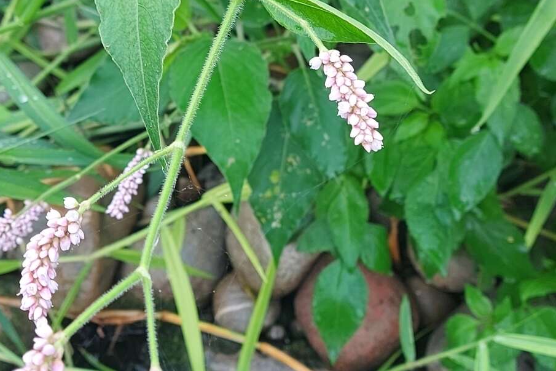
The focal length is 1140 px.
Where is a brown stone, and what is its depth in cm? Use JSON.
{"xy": [368, 330], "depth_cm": 48.5}
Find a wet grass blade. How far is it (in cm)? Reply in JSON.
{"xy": [553, 11], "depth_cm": 39.1}
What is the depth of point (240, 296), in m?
0.503
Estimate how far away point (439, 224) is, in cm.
41.3
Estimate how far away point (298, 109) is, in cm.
40.7
